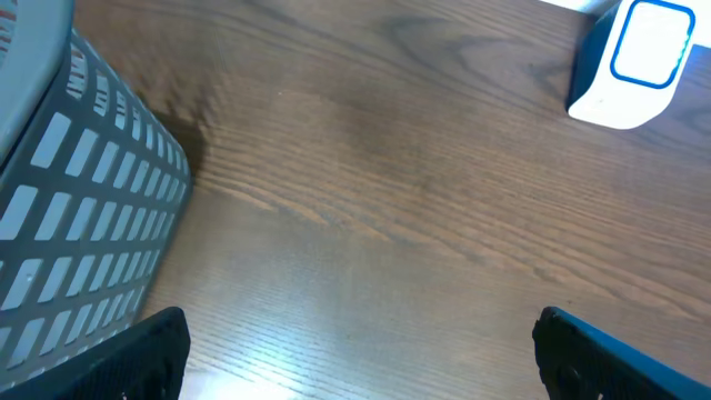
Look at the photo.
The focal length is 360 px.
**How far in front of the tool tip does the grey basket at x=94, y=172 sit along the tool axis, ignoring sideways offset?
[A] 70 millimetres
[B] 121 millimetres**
B

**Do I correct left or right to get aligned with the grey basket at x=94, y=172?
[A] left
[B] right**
A

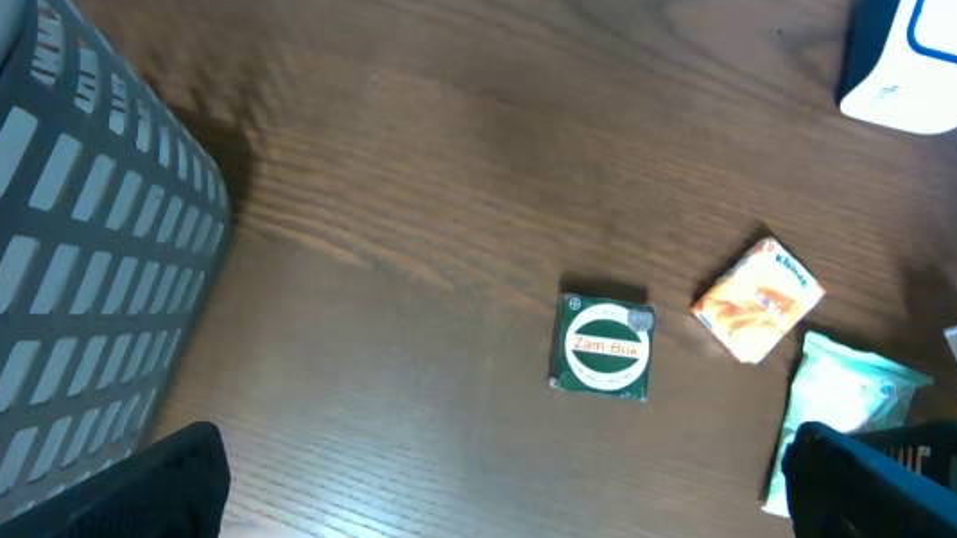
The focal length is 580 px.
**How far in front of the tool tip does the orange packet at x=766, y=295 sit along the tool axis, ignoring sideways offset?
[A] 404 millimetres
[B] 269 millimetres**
B

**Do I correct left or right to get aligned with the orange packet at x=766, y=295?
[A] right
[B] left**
A

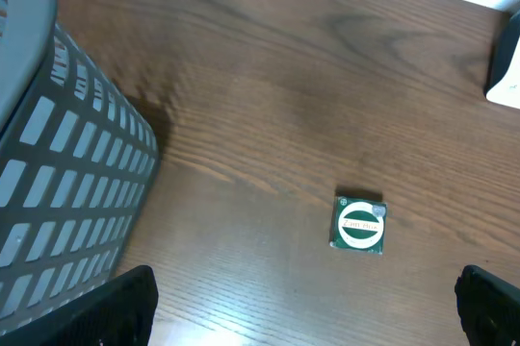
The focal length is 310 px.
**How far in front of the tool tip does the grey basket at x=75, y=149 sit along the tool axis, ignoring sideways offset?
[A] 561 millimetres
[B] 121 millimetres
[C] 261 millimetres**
B

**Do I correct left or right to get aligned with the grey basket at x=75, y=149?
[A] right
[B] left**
B

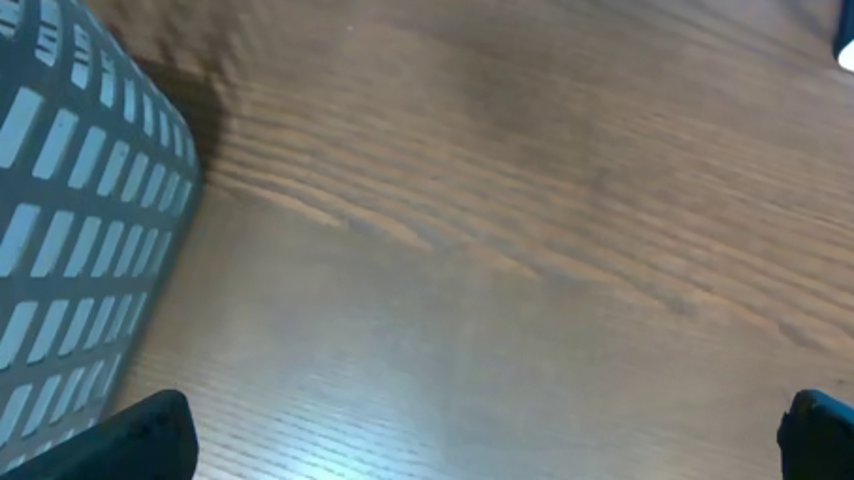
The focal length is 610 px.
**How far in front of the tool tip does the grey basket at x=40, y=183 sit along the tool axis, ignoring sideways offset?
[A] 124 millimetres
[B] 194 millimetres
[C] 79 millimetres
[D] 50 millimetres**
A

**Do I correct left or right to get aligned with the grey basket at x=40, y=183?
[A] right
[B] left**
B

